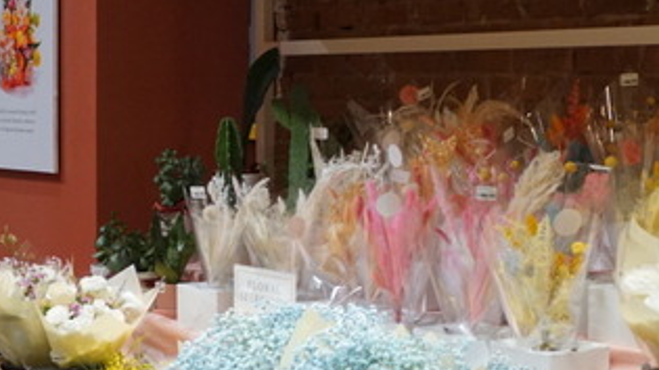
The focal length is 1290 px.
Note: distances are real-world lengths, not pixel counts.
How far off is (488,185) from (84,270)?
1648 mm

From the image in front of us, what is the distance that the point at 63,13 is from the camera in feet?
12.7

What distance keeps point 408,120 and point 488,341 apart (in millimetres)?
847

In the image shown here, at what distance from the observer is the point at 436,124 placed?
9.74 feet

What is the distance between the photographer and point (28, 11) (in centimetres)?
400

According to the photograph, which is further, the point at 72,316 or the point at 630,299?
the point at 72,316

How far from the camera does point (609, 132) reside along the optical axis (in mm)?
2726

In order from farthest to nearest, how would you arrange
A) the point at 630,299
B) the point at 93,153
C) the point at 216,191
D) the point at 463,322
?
the point at 93,153 → the point at 216,191 → the point at 463,322 → the point at 630,299

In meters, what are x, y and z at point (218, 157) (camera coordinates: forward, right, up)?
(3.38, -0.28, 0.07)

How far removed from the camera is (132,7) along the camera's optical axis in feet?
12.6

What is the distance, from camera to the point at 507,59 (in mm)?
3467

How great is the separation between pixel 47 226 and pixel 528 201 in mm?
1959

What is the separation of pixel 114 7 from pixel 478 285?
5.79 feet

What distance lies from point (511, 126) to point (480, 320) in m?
0.72

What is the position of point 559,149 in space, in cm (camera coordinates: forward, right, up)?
(278, 50, 8)

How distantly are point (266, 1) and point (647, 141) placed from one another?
159 cm

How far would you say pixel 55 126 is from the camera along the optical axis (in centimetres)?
389

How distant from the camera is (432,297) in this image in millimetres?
2604

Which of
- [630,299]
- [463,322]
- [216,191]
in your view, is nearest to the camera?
[630,299]

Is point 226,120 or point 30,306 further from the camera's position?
point 226,120

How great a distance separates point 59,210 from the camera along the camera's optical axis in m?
3.93

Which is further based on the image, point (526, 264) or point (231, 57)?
point (231, 57)

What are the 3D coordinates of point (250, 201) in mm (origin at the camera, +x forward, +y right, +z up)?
(3027, -183, -39)
